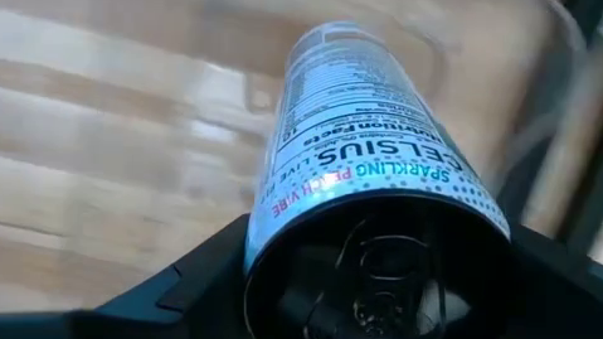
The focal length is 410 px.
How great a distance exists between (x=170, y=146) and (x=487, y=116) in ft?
0.642

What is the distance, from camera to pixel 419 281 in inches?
3.10

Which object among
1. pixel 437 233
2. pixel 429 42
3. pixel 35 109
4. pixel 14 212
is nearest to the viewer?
pixel 437 233

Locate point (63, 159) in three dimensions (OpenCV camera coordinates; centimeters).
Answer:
(-14.6, -0.6, 26.1)

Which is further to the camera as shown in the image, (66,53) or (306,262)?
(66,53)

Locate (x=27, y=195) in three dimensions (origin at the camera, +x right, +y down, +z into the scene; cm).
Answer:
(-17.3, 1.7, 27.0)

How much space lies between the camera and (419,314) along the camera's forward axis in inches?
3.21

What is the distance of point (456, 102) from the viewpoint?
0.240 meters

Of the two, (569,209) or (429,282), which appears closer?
(429,282)

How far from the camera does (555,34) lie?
0.735 feet

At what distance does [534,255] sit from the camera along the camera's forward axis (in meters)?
0.075

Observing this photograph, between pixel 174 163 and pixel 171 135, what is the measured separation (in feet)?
0.058

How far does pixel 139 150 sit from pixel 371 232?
21.5cm

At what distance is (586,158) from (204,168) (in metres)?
0.242

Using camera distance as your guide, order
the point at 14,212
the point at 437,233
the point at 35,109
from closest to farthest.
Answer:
the point at 437,233
the point at 35,109
the point at 14,212

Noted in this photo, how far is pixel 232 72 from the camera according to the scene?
0.240m

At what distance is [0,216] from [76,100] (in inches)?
3.78

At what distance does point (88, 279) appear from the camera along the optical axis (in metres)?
0.288

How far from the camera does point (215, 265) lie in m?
0.076

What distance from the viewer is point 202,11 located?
0.753 feet

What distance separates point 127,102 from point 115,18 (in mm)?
47

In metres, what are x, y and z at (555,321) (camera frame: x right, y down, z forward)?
(0.044, 0.026, 0.067)
